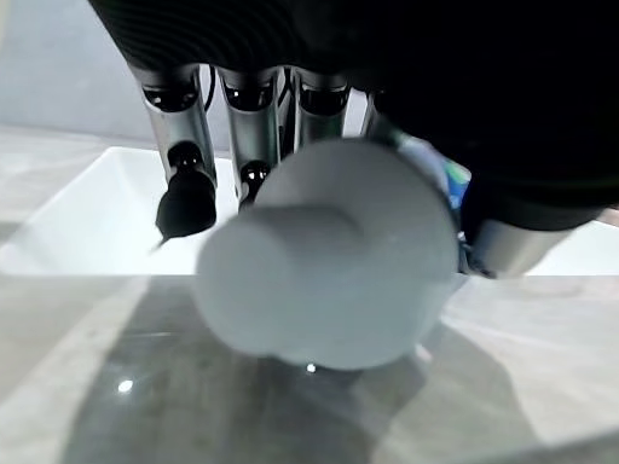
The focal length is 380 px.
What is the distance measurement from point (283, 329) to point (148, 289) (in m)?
0.074

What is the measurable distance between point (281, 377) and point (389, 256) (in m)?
0.053

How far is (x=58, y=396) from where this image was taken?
91 millimetres

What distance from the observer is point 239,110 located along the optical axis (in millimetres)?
126

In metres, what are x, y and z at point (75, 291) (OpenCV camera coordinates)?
(-0.082, 0.021, 0.128)

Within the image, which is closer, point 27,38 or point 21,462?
point 21,462

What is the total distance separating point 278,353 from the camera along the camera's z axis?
94 millimetres

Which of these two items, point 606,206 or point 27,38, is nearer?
point 606,206

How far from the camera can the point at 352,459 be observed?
92 millimetres

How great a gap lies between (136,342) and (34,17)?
420 mm

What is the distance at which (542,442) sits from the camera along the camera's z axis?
4.00 inches

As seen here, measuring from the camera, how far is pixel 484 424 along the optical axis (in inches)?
4.13

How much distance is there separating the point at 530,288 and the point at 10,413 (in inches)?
8.23

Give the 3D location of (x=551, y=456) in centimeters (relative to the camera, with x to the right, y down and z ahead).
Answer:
(6.2, 5.8, 9.7)

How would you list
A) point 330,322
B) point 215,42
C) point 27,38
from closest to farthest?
point 215,42 → point 330,322 → point 27,38

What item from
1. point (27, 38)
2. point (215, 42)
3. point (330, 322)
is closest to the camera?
point (215, 42)

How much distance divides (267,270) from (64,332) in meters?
0.073

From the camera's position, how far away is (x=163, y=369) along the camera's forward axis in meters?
0.106

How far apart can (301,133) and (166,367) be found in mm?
89

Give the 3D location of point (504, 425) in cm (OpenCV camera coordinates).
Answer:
(5.4, 5.4, 10.5)

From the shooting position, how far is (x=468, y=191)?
88mm

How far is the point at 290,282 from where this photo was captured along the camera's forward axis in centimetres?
8.3

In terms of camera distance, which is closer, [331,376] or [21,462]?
[21,462]
